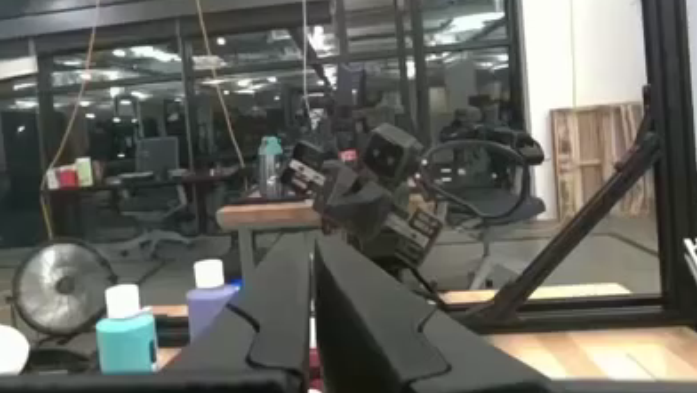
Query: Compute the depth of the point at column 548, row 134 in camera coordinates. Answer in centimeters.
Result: ~495.5 cm
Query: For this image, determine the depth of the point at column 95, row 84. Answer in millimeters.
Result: ~4802 mm
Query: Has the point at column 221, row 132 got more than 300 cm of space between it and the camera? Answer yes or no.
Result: Yes
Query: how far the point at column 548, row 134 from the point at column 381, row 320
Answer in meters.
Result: ~5.170 m
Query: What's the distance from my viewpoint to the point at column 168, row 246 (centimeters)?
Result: ~479.4 cm
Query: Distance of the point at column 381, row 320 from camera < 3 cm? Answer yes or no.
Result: No
